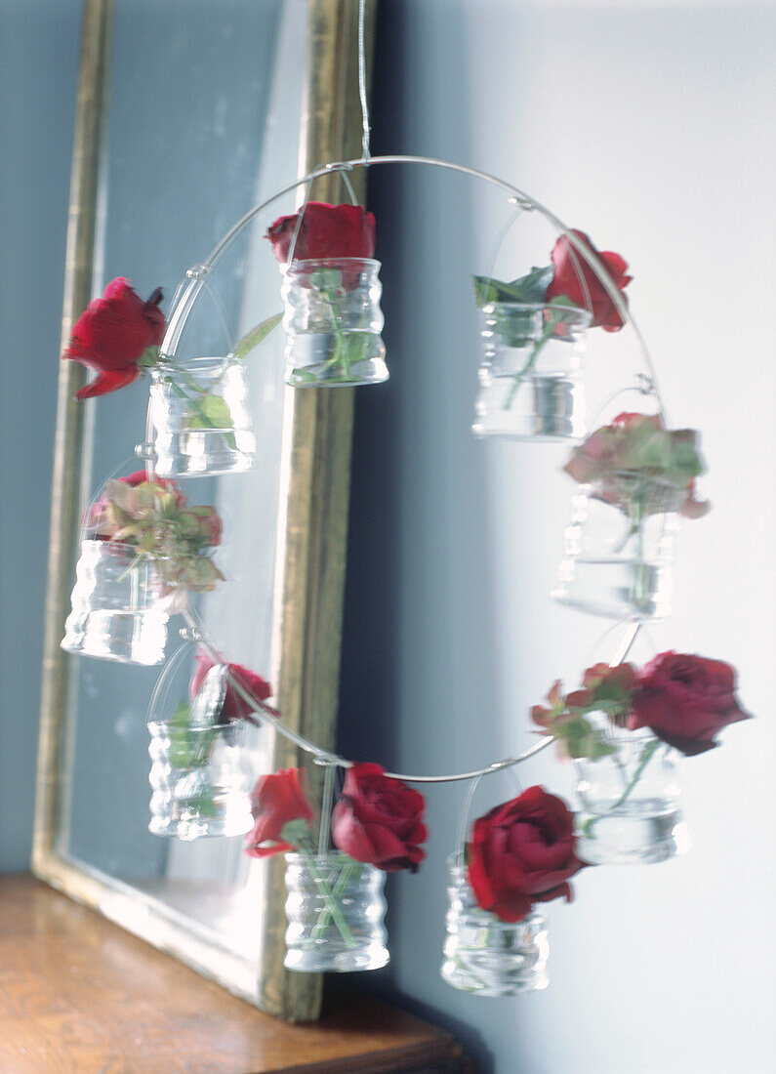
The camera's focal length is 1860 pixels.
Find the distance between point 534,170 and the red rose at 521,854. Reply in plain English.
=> approx 60.8 cm
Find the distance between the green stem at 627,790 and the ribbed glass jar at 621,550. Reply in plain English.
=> approx 13.6 cm
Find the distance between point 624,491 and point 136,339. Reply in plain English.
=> approx 32.1 cm
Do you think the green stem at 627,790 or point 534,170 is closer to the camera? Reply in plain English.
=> I'd say the green stem at 627,790.
